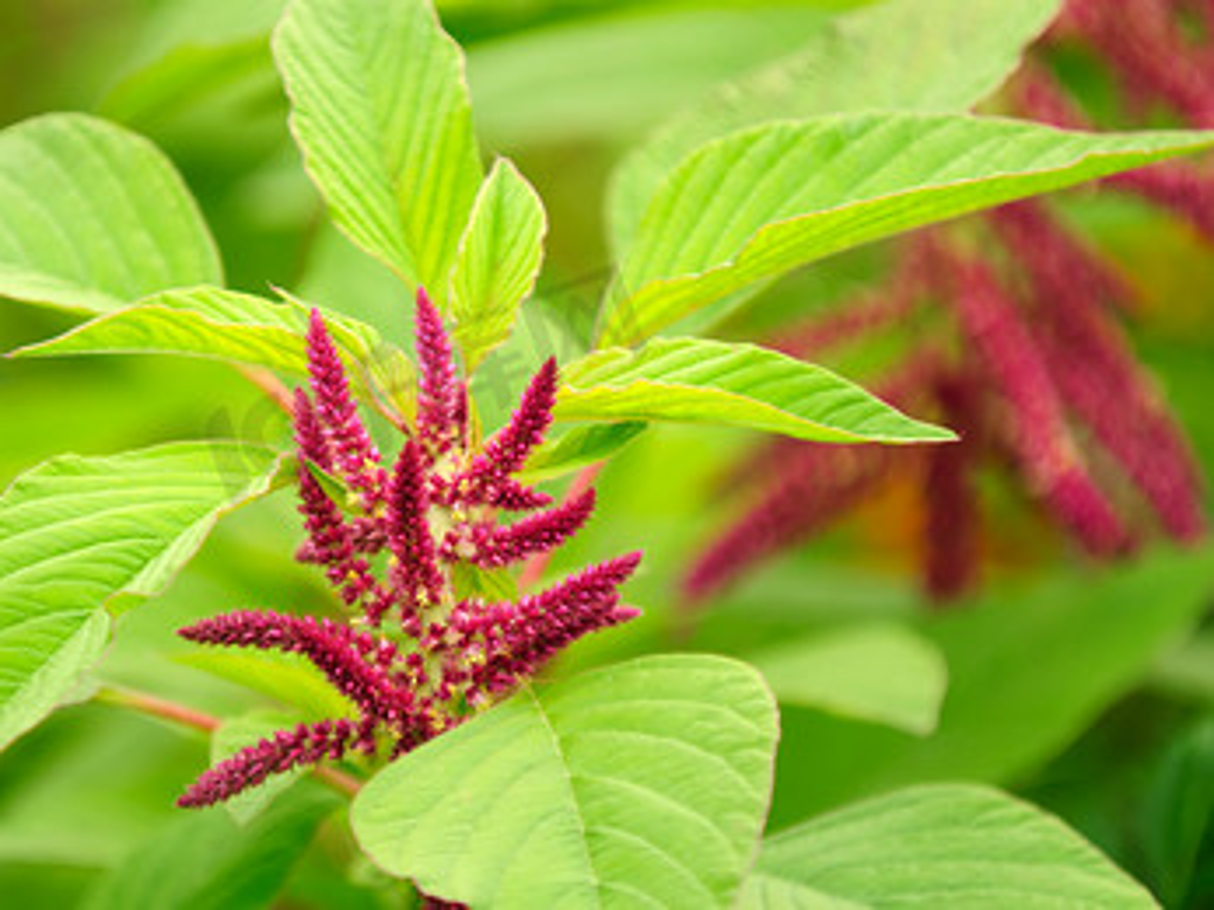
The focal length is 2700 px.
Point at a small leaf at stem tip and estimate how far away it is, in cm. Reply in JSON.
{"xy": [732, 393], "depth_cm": 40.1}
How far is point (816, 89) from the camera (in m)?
0.514
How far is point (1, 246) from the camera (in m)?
0.467
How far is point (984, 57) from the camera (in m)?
0.499
